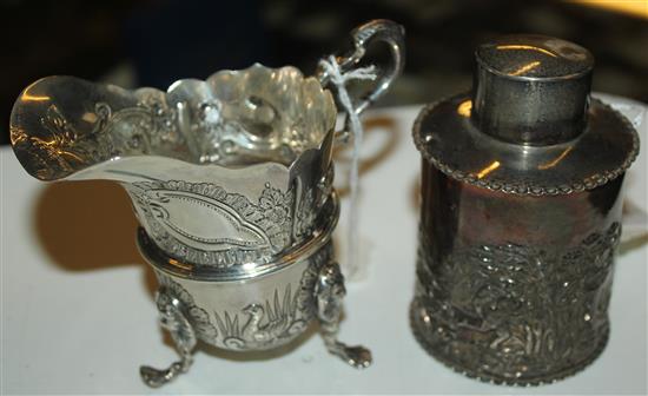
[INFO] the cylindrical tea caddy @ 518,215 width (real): 5.8 cm
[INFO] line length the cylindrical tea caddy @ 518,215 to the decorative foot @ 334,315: 7.1 cm
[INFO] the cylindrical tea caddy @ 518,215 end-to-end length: 10.2 cm
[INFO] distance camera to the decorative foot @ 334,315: 46.0 cm
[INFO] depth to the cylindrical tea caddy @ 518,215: 42.6 cm
